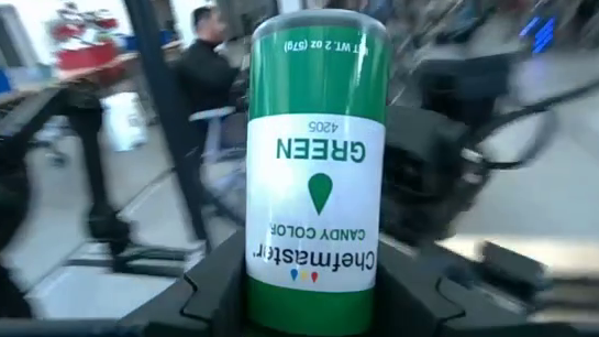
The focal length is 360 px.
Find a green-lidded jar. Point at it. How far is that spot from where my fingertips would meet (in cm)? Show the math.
Where the fingertips would meet: at (305, 247), depth: about 10.9 cm
Green-lidded jar: at (321, 50), depth: about 7.6 cm
Ahead = object depth - fingertip depth = 7.6 - 10.9 = -3.3 cm
Right of the fingertips: about 0.0 cm
Down from the fingertips: about -4.8 cm
Straight-line distance = sqrt(ahead^2 + right^2 + down^2) = sqrt((-3.3)^2 + 0.0^2 + (-4.8)^2) = 5.8 cm
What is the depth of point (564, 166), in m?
2.549
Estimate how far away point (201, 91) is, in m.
2.347
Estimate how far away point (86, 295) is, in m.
2.081
